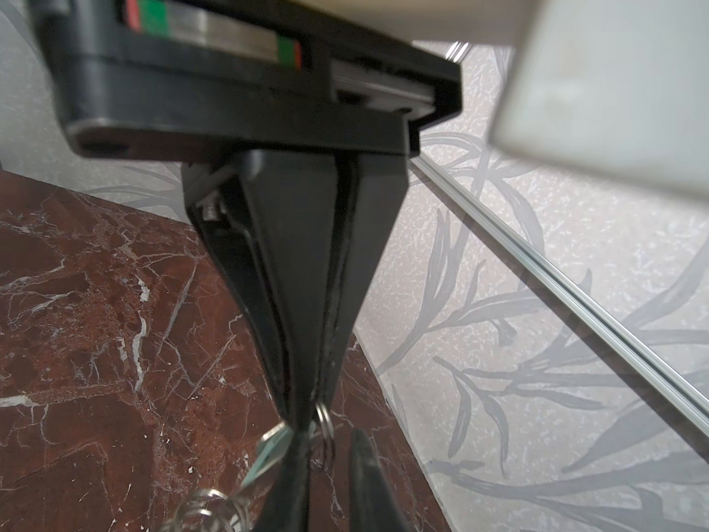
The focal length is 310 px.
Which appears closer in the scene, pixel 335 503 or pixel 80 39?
pixel 80 39

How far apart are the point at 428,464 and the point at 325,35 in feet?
2.352

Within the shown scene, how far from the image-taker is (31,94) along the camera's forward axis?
1.559 ft

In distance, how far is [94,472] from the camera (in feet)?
0.965

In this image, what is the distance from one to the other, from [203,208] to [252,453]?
0.419 meters

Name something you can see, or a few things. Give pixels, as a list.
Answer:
- flat silver key blade (274,444)

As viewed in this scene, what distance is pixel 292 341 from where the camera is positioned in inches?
3.15

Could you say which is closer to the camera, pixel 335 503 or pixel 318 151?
pixel 318 151

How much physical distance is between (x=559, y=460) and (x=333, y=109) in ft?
2.034

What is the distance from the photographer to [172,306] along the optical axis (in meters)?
0.491

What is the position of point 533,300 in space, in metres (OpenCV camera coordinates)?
(0.305, 0.056, 0.566)

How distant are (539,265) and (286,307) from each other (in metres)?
0.564

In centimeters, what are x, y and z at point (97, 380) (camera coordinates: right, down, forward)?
(-31.4, 13.0, 35.0)

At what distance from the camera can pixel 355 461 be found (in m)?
0.078

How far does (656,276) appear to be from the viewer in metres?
0.472

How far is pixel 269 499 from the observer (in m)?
0.066

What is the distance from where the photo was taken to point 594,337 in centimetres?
50.2

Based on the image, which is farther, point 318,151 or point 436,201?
point 436,201
